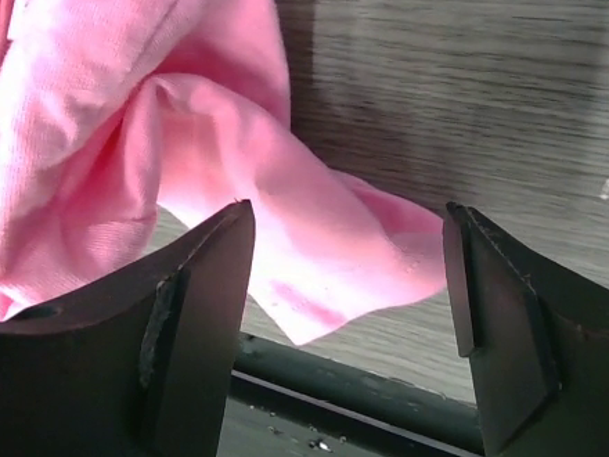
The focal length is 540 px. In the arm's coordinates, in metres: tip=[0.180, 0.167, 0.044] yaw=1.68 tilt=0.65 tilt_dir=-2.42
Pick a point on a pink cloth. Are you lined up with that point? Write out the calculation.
Pink cloth: pixel (103, 81)
Going straight down, the gripper lands at: (349, 215)
Offset right in the picture ~ -0.046 m
Offset up in the picture ~ 0.040 m
Picture right, in the arm's axes = (cos(yaw), sin(yaw)) = (cos(1.68), sin(1.68)) = (-0.109, 0.994)
Picture up, in the arm's axes = (-sin(yaw), cos(yaw)) = (-0.994, -0.109)
Move = offset right * picture right + offset up * picture up = -0.046 * (-0.109, 0.994) + 0.040 * (-0.994, -0.109) = (-0.035, -0.050) m
Target = tip + move = (0.180, 0.167) + (-0.035, -0.050) = (0.145, 0.117) m
Length of the move = sqrt((-0.035)**2 + (-0.050)**2) = 0.061 m
Lined up (within 0.02 m)? 0.061 >= 0.02, so no
